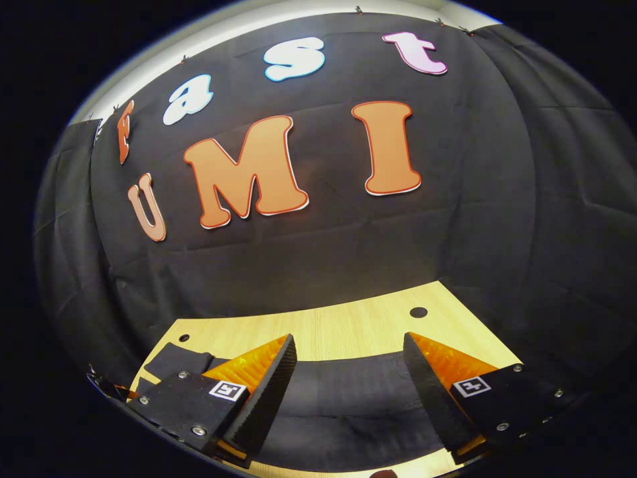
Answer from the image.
Q: Give me the depth of the spot at (315, 236). Report lengths in m. No need to be exact.
A: Maybe 0.59 m.
Q: Can you tell if the spot at (162, 266) is closer to the camera than the spot at (490, 125)? Return a boolean.
A: False
Q: How much more distant than the spot at (403, 97) is the spot at (464, 236)? Report lengths in m. No need to be exact.
A: I'd say 0.13 m.
Q: Give me the range from the camera to the spot at (240, 278). Report lengths in m. No need to be exact.
A: Somewhere near 0.66 m.
